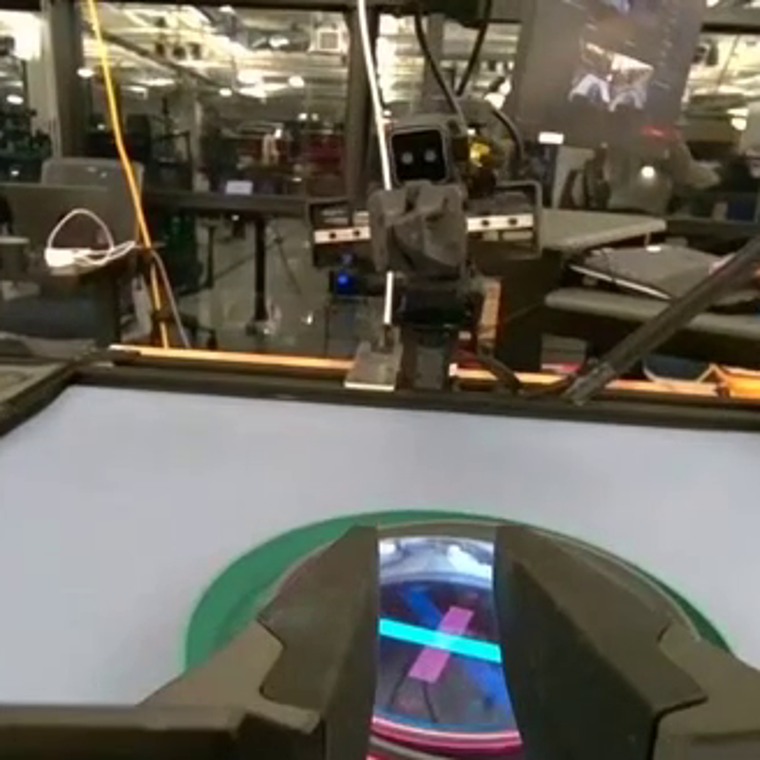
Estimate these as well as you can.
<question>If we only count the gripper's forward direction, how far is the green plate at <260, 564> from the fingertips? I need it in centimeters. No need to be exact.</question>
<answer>Approximately 25 cm.</answer>
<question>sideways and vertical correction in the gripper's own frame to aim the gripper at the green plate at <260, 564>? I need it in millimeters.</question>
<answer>66 mm to the left, then 150 mm down.</answer>
